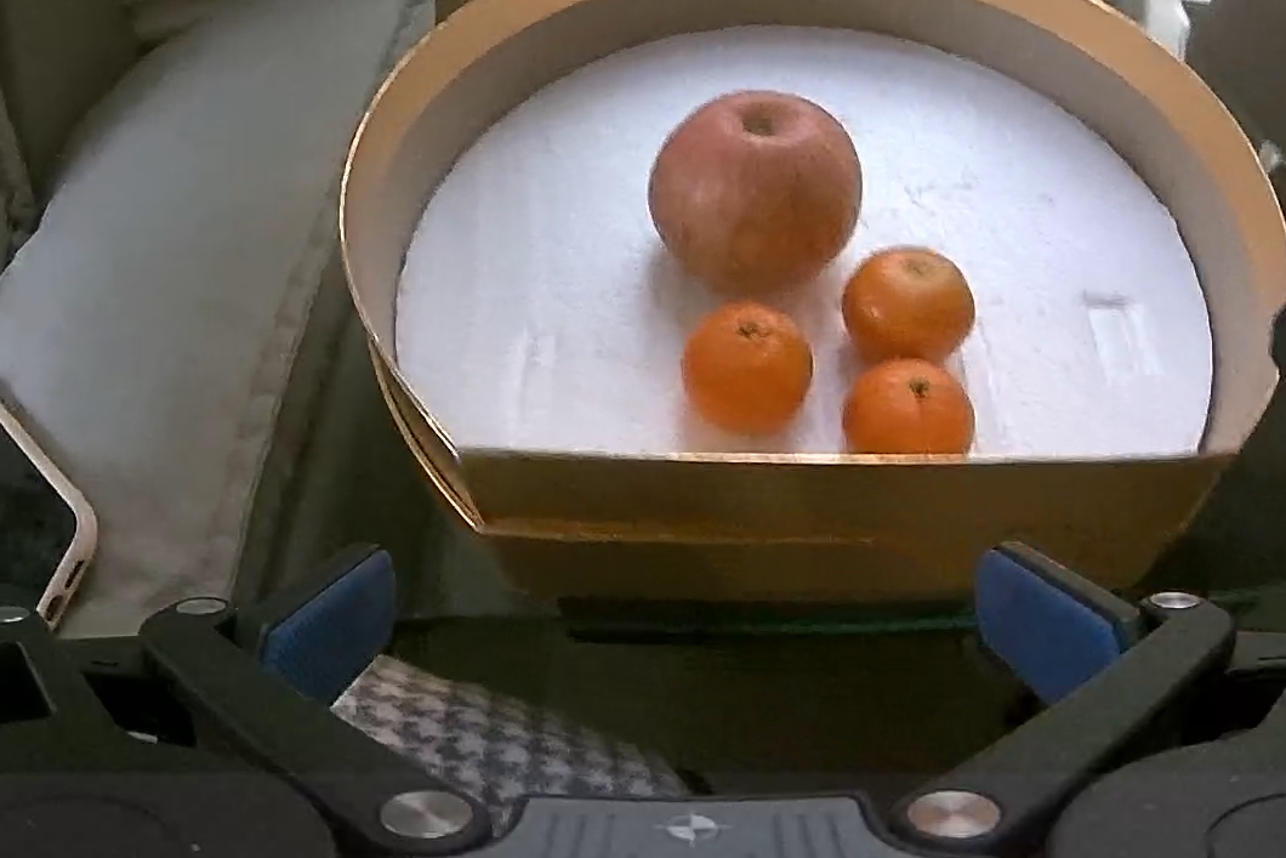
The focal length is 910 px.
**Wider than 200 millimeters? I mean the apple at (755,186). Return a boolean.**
False

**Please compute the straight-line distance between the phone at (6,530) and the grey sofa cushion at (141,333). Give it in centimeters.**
Roughly 11.0 centimeters in a straight line.

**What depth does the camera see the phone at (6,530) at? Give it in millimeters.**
Approximately 285 millimeters.

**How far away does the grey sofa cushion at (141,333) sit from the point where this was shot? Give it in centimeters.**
Its depth is about 35.1 centimeters.

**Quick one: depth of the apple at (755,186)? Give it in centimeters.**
About 31.9 centimeters from the camera.

